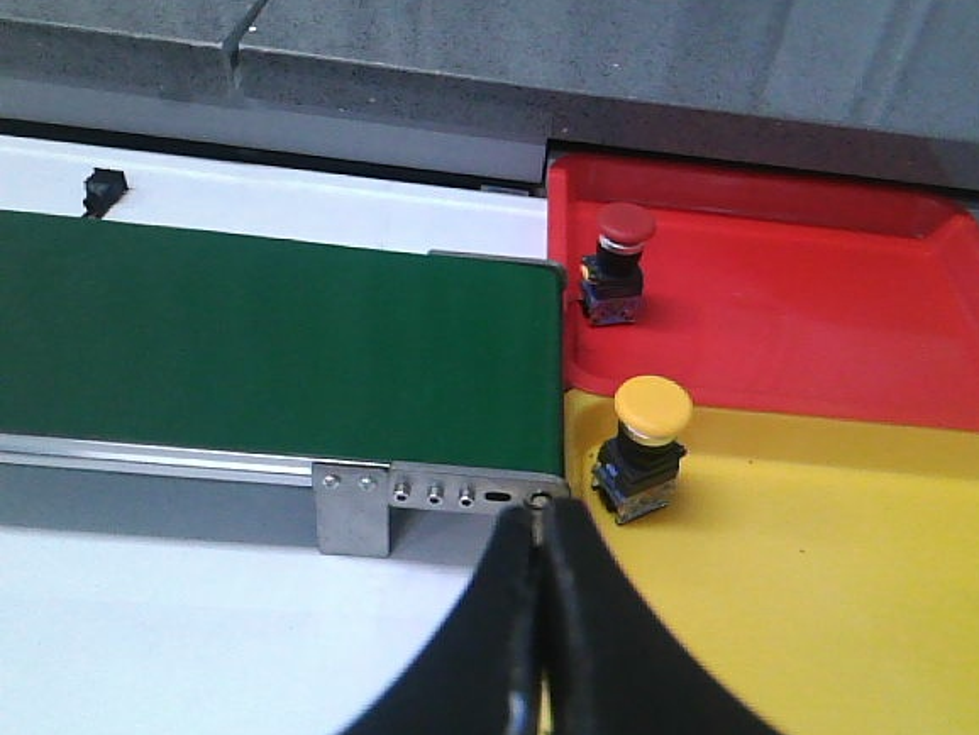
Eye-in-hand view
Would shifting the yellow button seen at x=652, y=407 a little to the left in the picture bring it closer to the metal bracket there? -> yes
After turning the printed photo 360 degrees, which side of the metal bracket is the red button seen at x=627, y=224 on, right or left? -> right
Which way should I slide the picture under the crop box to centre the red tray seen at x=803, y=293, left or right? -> left
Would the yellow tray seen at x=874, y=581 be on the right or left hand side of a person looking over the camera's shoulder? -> right
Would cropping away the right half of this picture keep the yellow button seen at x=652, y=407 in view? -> no
